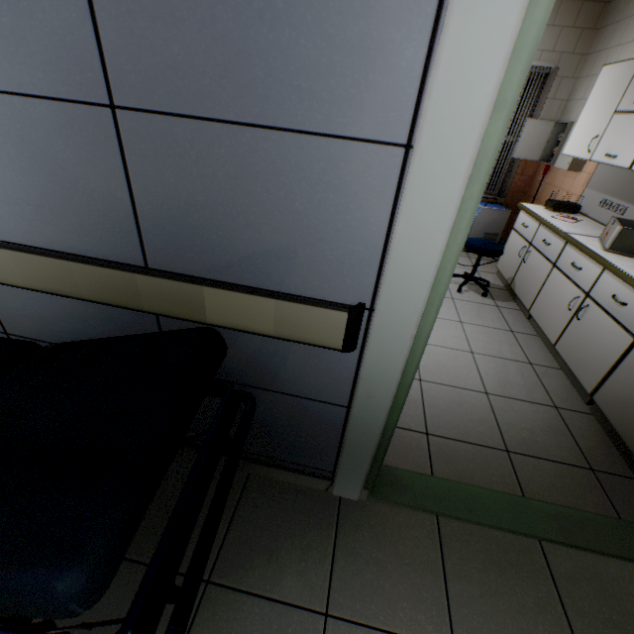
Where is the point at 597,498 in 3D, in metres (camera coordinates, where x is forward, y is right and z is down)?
(1.79, 1.59, 1.03)

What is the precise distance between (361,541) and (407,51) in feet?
6.00

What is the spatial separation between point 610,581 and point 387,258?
188 cm

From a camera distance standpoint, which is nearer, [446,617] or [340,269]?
[340,269]

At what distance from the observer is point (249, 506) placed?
5.16 feet

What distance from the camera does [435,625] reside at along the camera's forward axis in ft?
4.17

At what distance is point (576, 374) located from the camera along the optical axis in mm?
2514

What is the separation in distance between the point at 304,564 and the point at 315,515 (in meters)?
0.21

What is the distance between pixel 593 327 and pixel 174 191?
297cm

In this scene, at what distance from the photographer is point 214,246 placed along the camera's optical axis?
1051mm

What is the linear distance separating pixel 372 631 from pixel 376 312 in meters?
1.26

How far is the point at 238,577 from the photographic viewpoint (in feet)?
4.39

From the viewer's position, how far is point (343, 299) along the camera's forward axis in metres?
1.07

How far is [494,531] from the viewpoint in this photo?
5.23 feet

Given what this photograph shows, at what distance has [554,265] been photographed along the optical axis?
305cm

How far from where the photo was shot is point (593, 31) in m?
4.05

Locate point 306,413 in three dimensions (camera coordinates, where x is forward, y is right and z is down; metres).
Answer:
(1.41, -0.05, 0.43)

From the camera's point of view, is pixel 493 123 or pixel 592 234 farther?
pixel 592 234

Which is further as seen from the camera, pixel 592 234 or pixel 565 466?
pixel 592 234

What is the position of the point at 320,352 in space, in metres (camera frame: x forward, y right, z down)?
(1.21, 0.01, 0.13)

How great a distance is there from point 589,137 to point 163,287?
4.16m

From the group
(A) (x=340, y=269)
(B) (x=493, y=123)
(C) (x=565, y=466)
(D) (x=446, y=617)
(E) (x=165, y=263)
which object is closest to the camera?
(B) (x=493, y=123)

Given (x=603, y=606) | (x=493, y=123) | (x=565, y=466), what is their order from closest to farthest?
(x=493, y=123), (x=603, y=606), (x=565, y=466)
